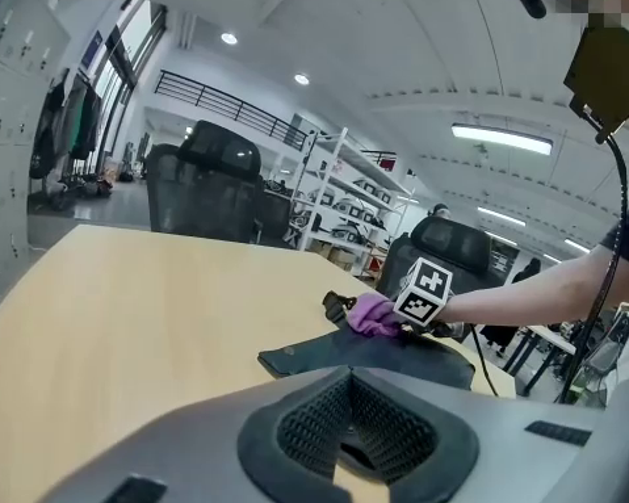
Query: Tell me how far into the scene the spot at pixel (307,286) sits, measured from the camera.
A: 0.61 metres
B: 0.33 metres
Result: A
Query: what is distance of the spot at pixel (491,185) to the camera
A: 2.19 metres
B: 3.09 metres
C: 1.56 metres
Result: B
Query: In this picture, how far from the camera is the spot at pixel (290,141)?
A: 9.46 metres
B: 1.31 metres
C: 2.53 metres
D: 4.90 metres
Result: D
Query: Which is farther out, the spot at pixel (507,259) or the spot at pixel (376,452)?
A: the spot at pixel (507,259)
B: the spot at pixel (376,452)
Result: A
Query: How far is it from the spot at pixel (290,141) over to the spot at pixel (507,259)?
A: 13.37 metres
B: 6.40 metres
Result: B
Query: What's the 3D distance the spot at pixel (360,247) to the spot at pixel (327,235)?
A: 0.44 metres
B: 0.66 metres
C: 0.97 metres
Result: B
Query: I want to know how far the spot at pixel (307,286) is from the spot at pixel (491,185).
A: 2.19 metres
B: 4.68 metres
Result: B
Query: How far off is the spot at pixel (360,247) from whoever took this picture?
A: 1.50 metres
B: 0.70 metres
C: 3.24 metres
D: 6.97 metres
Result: C
